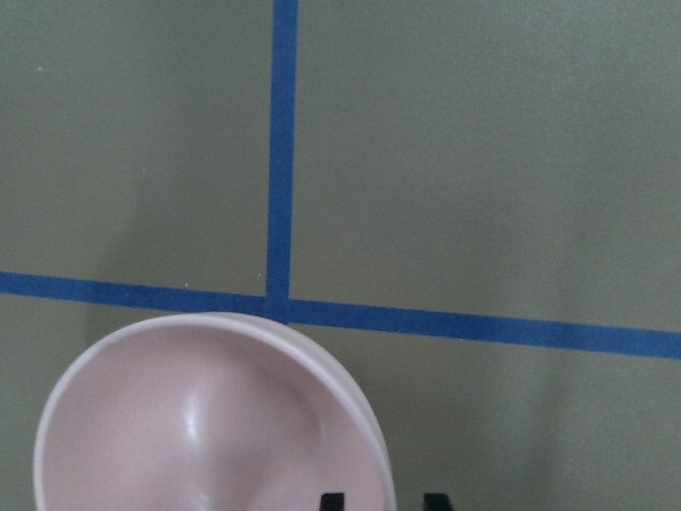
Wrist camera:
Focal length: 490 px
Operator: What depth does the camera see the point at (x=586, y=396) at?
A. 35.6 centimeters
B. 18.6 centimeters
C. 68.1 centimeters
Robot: B
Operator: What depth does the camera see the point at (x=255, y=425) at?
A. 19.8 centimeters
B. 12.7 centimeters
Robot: A
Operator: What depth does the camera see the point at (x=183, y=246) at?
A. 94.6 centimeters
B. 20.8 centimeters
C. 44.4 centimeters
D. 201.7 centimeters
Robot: B
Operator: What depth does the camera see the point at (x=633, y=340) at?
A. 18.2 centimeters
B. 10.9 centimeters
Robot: A
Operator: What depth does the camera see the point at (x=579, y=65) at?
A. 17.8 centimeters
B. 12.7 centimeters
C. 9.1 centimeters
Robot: A
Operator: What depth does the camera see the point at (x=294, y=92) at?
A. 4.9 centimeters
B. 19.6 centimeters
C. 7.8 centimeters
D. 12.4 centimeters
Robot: B
